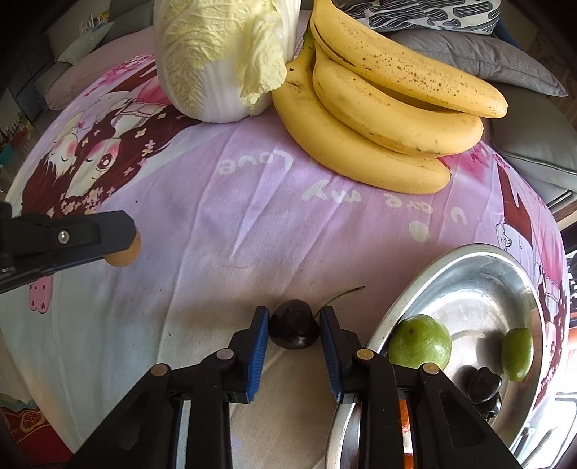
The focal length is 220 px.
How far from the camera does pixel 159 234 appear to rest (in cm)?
13.8

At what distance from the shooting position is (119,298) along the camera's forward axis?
122mm

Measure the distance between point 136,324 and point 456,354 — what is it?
0.24 meters

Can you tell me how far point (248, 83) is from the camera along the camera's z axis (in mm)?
98

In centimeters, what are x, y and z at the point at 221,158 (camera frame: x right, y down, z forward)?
(-5.7, -7.6, 15.7)

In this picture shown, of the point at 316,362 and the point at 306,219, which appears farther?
the point at 306,219

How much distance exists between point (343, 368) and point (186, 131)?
0.731 ft

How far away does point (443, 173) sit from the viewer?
15.4cm

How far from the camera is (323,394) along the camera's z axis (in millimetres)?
114

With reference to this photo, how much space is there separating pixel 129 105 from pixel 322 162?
268mm

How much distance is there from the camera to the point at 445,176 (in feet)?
0.51

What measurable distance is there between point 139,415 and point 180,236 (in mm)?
118

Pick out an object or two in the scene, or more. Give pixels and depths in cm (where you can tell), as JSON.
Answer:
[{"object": "brown fruit", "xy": [124, 253], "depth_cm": 8.6}, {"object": "steel bowl", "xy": [480, 274], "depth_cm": 12.9}, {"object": "cloth", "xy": [234, 224], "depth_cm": 14.3}, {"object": "dark cherry", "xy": [294, 330], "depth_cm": 11.2}, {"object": "napa cabbage", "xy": [220, 54]}]

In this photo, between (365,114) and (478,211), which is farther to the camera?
(478,211)

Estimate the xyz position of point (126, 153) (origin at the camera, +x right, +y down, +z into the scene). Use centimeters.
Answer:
(-16.9, -10.3, 16.0)

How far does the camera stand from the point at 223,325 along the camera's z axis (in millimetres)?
125

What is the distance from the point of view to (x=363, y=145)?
141mm
